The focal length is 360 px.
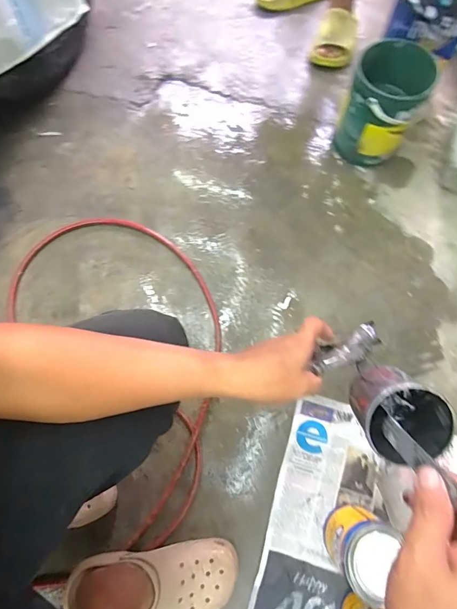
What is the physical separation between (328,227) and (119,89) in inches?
27.47

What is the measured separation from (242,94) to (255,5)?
359 millimetres

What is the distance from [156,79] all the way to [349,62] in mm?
540

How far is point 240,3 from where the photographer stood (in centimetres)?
110.7

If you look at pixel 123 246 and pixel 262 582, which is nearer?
pixel 262 582

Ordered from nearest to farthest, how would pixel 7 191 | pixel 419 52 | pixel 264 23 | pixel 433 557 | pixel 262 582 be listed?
1. pixel 433 557
2. pixel 262 582
3. pixel 419 52
4. pixel 7 191
5. pixel 264 23

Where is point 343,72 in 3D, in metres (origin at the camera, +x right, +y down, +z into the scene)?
(0.326, -0.659, 1.012)

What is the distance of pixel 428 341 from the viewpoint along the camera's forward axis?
0.753 meters

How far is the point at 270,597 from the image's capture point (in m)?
0.622

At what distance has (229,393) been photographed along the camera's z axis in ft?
1.203

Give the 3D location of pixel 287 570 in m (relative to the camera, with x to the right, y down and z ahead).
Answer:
(0.104, 0.470, 0.628)

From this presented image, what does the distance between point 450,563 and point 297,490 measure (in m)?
0.493

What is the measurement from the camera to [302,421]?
2.294ft

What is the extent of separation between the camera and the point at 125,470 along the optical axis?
426mm

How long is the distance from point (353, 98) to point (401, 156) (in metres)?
0.226

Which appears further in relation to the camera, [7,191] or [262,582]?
[7,191]

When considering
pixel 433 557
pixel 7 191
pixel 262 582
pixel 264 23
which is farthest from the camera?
pixel 264 23

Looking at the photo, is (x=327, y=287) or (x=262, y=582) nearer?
(x=262, y=582)

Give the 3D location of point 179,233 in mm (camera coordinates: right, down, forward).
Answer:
(-117, -171, 854)

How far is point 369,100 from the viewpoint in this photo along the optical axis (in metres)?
0.736

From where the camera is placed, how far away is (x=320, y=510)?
66.0 centimetres

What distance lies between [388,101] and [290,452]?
2.406 feet

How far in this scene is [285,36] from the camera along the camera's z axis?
1.098 meters
